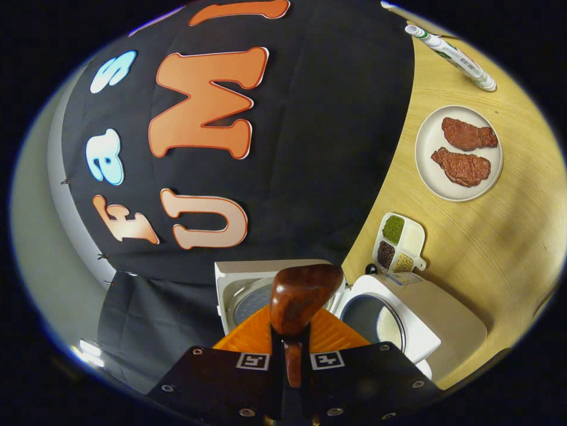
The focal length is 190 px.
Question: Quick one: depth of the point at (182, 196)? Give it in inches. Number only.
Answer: 22.1

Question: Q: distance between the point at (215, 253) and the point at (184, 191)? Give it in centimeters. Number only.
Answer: 35.4

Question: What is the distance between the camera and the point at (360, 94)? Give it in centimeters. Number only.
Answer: 39.6

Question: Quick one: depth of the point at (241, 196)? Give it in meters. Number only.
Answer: 0.589

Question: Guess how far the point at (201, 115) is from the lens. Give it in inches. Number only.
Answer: 15.9

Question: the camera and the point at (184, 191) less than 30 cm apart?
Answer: no

